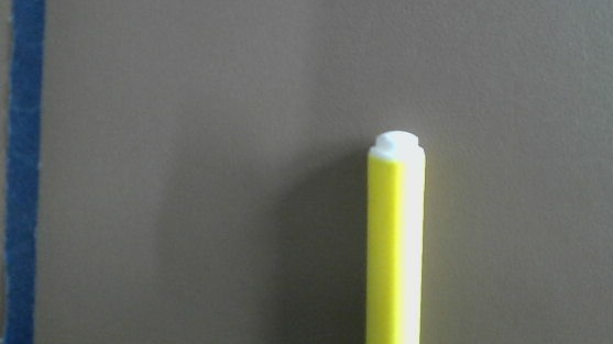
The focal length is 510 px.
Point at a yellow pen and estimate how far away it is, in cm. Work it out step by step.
Pixel: (397, 158)
Edges: (368, 246), (422, 247)
Apparent size = sqrt((422 - 368)^2 + (247 - 246)^2) = 54 px
True size: about 1.5 cm
Distance from the camera = focal length * true size / apparent size = 510 * 1.5 / 54 = 14.2 cm
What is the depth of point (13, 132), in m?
0.151
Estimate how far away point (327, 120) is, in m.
0.151
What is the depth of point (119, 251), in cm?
15.4
